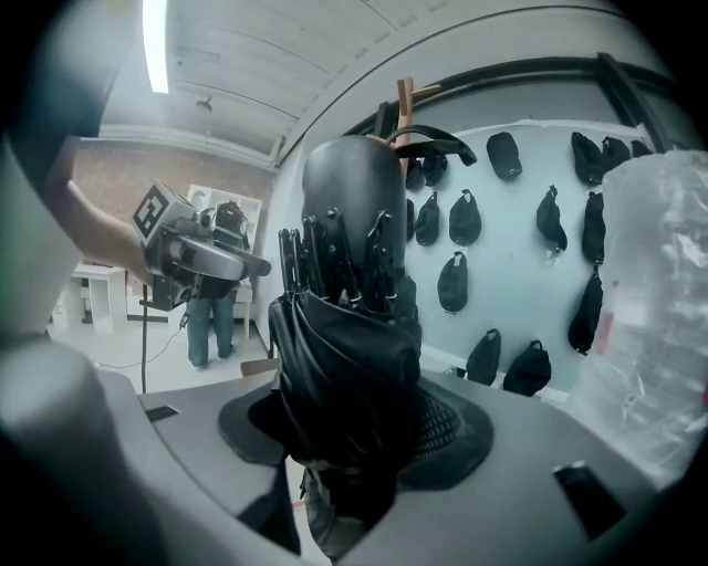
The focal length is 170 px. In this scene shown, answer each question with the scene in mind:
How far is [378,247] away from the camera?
0.086 m

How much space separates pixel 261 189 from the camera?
7.465ft

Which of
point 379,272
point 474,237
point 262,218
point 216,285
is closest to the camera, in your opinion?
point 379,272

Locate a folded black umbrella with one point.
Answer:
[349,332]

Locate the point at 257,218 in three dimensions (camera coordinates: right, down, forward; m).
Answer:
(-1.417, -0.949, 2.127)

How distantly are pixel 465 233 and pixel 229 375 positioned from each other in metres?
2.080

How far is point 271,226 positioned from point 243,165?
4.108 ft

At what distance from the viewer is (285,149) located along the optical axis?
1949 millimetres

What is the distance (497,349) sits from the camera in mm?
523

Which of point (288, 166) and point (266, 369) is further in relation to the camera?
point (288, 166)

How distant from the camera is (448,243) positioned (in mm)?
758

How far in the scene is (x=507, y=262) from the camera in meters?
0.553

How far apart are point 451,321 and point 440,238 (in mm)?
418

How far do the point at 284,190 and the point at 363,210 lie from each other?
217.8 centimetres

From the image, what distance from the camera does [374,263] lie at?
0.086m

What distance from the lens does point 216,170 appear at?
1753 mm

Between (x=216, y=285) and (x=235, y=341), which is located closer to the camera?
(x=216, y=285)

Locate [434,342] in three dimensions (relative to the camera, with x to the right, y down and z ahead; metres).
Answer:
(0.397, 0.294, 0.773)
